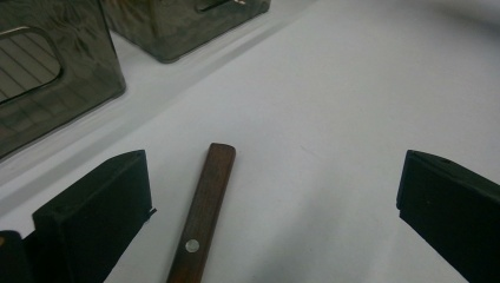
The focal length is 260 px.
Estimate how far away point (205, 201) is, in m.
0.129
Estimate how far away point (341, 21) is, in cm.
29.8
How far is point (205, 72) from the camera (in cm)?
21.0
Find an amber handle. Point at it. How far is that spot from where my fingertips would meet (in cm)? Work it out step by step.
Where the fingertips would meet: pixel (271, 158), depth ~ 11.4 cm
Amber handle: pixel (191, 254), depth ~ 11.3 cm
Ahead = object depth - fingertip depth = 11.3 - 11.4 = -0.1 cm
Right of the fingertips ~ -3.5 cm
Down from the fingertips ~ 4.2 cm
Straight-line distance = sqrt(ahead**2 + right**2 + down**2) = sqrt((-0.1)**2 + (-3.5)**2 + 4.2**2) = 5.5 cm
